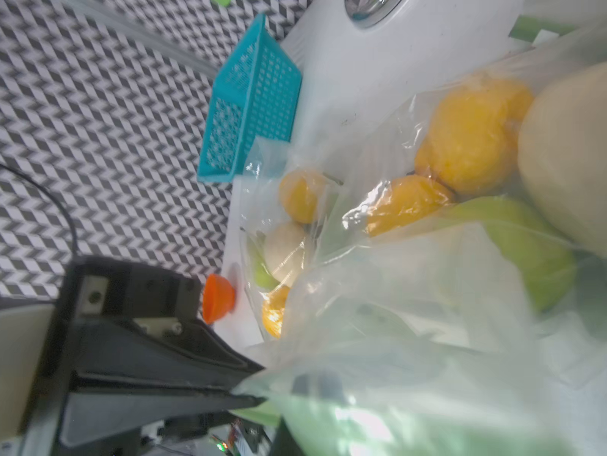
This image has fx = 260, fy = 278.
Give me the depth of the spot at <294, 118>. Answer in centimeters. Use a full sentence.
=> From the lens, the spot at <294, 118> is about 47.2 cm away.
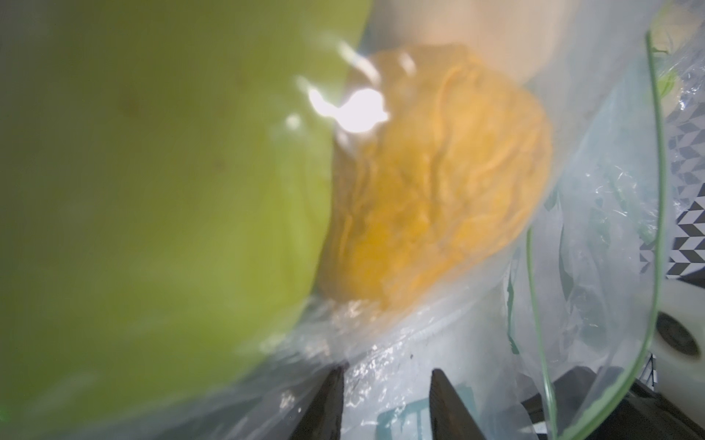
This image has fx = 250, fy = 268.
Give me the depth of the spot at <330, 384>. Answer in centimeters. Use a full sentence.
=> From the lens, the spot at <330, 384> is about 8.2 cm away.
